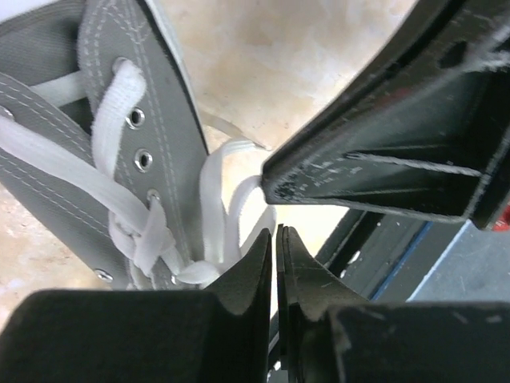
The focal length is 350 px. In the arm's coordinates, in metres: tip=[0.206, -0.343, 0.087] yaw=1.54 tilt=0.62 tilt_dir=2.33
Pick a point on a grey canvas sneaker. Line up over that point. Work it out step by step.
Grey canvas sneaker: pixel (64, 98)
Where the gripper would land: (222, 175)
Offset right in the image: about -0.070 m
Offset up in the image: about 0.060 m
Image right, in the arm's axes = (cos(yaw), sin(yaw)) = (cos(1.54), sin(1.54)) = (0.031, 1.000)
Image up, in the arm's axes = (-sin(yaw), cos(yaw)) = (-1.000, 0.031)
Move = offset right * image right + offset up * image up = -0.070 * (0.031, 1.000) + 0.060 * (-1.000, 0.031) = (-0.062, -0.068) m
New position = tip + move = (0.206, -0.343) + (-0.062, -0.068) = (0.144, -0.411) m
Length of the move = sqrt((-0.062)^2 + (-0.068)^2) = 0.092 m
Lined up before the move (within 0.02 m)? 0.092 >= 0.02, so no
